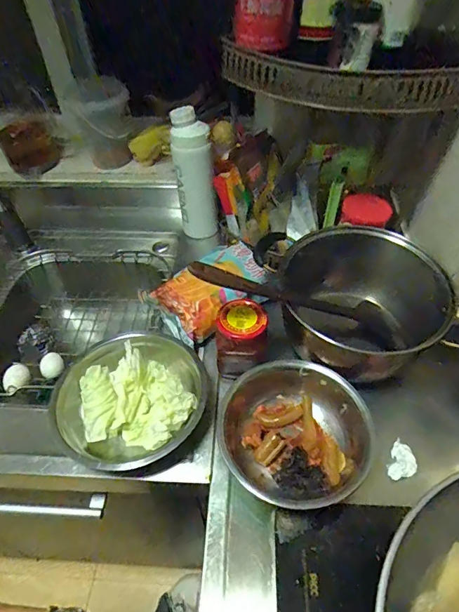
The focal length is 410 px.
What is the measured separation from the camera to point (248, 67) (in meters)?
0.581

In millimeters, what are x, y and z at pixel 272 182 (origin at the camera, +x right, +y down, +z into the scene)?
(72, -206, 680)

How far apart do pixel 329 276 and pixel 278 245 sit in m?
0.093

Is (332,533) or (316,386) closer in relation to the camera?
(332,533)

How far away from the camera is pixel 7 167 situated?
85.1 centimetres

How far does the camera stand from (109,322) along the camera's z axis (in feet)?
2.735

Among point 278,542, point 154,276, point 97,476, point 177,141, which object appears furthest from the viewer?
point 154,276

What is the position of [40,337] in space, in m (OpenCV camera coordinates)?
(-0.361, 0.061, 0.778)

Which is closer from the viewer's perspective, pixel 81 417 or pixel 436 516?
pixel 436 516

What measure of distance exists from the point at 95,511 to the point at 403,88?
0.705 metres

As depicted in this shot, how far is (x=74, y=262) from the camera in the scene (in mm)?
847

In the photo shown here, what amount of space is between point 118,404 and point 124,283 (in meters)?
0.373

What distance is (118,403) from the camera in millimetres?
563

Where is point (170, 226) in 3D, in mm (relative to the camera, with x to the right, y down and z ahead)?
(-133, -179, 916)

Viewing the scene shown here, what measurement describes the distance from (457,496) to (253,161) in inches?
21.93

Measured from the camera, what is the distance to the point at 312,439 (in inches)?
21.24

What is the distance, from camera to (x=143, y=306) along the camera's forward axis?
2.711ft

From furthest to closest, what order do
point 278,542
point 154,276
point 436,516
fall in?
point 154,276 → point 278,542 → point 436,516

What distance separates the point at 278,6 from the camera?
0.517 meters

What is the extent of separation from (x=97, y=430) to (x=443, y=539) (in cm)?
40.8

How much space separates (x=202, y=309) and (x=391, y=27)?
17.56 inches

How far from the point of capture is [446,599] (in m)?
0.369

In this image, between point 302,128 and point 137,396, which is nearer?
point 137,396
